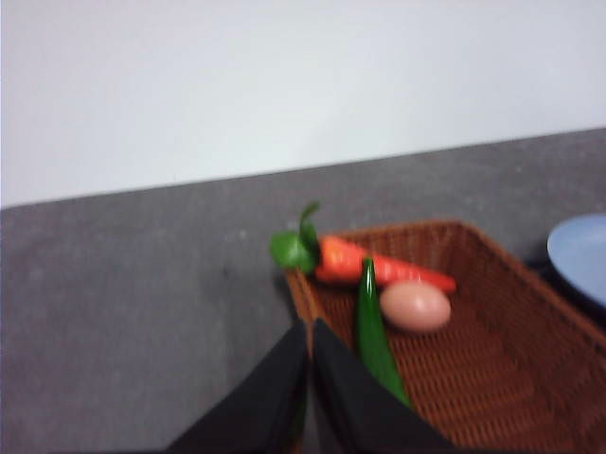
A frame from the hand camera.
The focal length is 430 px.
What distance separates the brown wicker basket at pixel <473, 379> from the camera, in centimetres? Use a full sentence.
From where the picture was taken, the brown wicker basket at pixel <473, 379> is about 33.0 cm away.
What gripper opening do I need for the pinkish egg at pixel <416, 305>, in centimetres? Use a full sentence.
To grasp the pinkish egg at pixel <416, 305>, the gripper must open about 5.7 cm.
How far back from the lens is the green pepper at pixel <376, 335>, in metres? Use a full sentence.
The range from the camera to the green pepper at pixel <376, 335> is 0.337 m.
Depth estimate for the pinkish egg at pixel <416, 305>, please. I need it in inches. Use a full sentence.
The pinkish egg at pixel <416, 305> lies at roughly 14.0 in from the camera.
